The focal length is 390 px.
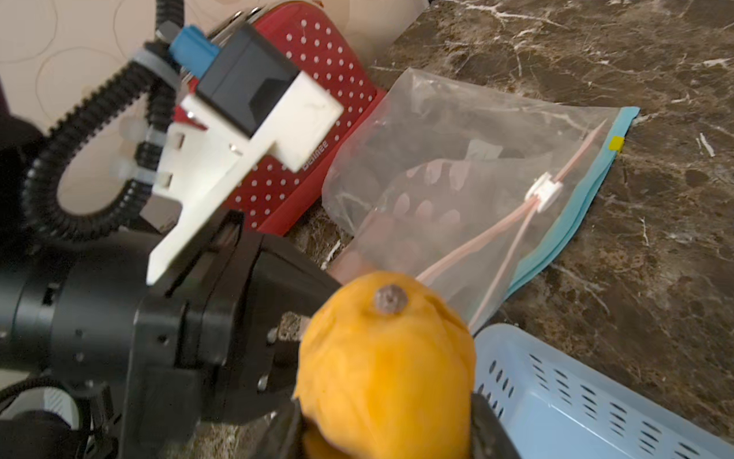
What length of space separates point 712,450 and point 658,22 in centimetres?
42.5

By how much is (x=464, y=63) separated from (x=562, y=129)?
0.20 metres

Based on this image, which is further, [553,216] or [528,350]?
[553,216]

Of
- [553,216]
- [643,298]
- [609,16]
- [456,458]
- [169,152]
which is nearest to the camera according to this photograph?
[456,458]

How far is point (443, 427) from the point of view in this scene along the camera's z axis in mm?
83

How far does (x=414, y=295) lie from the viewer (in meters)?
0.10

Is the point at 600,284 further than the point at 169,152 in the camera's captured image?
Yes

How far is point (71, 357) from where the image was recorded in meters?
0.15

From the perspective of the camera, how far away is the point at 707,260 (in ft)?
0.88

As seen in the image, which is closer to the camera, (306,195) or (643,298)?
(643,298)

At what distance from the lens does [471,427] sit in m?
0.09

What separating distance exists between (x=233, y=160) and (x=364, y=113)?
372mm

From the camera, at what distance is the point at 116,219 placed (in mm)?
152

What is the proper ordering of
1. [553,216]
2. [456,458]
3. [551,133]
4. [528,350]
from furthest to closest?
[551,133] > [553,216] > [528,350] > [456,458]

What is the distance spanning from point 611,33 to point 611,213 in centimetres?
24.0

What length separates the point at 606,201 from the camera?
1.066 feet

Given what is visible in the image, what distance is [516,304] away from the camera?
0.32m

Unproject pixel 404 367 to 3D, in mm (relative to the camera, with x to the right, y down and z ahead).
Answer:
(8, 27, 84)

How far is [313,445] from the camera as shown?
3.44 inches

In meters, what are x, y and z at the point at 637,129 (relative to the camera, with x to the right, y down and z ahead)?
(0.255, -0.088, 0.347)

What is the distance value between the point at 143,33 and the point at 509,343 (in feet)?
1.79

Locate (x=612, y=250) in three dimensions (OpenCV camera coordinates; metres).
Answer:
(0.197, 0.016, 0.303)

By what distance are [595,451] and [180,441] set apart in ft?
0.79
